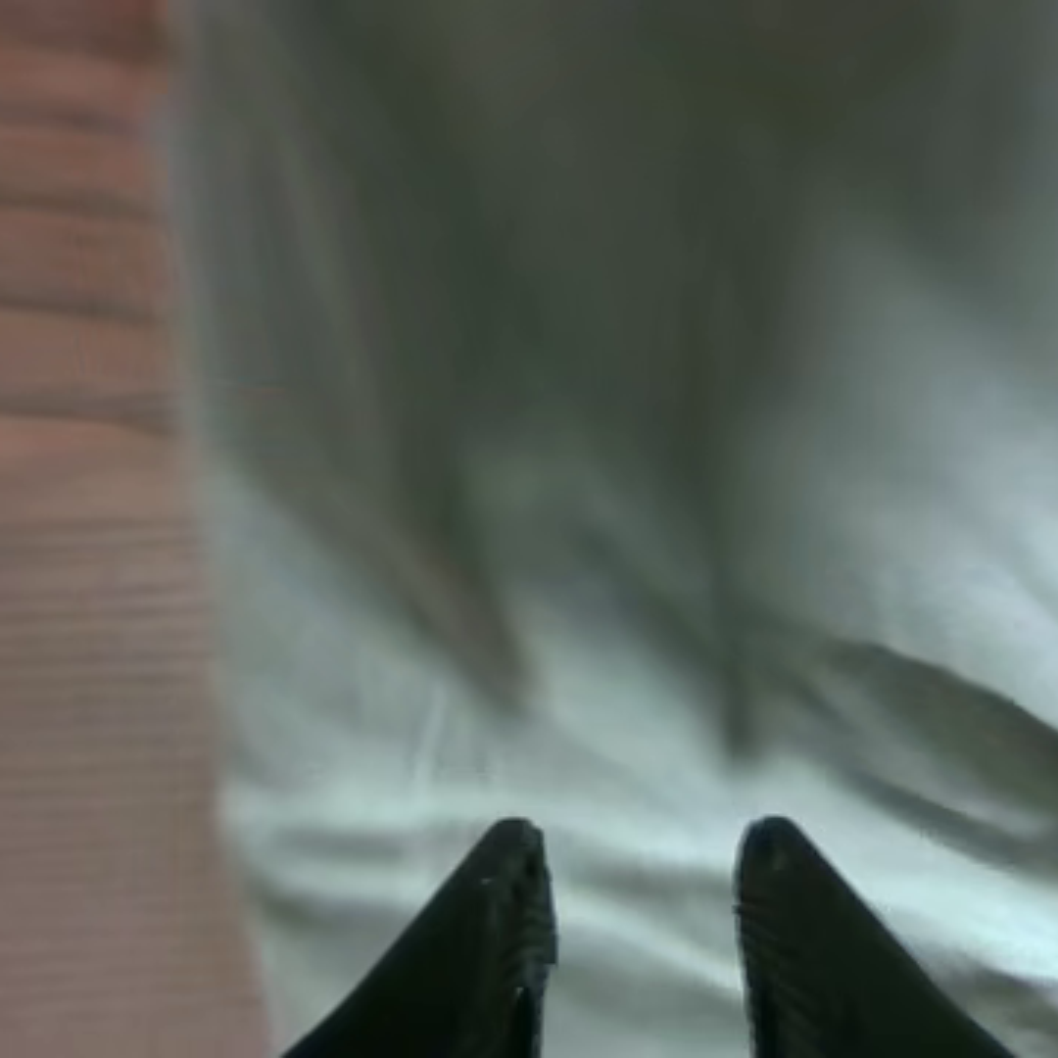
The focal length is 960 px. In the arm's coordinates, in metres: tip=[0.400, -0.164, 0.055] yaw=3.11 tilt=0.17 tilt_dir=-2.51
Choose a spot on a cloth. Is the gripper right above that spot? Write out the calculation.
Cloth: pixel (883, 407)
Spot straight below the gripper: (586, 604)
Offset right in the image ≈ 0.046 m
Offset up in the image ≈ 0.032 m
Image right, in the arm's axes = (cos(yaw), sin(yaw)) = (cos(3.11), sin(3.11)) = (-1.000, 0.032)
Image up, in the arm's axes = (-sin(yaw), cos(yaw)) = (-0.032, -1.000)
Move = offset right · image right + offset up · image up = 0.046 · (-1.000, 0.032) + 0.032 · (-0.032, -1.000) = (-0.047, -0.031) m
Goal = tip + move = (0.400, -0.164) + (-0.047, -0.031) = (0.353, -0.195) m
Length of the move = √((-0.047)² + (-0.031)²) = 0.056 m
Lined up (within 0.02 m)? 0.056 ≥ 0.02, so no
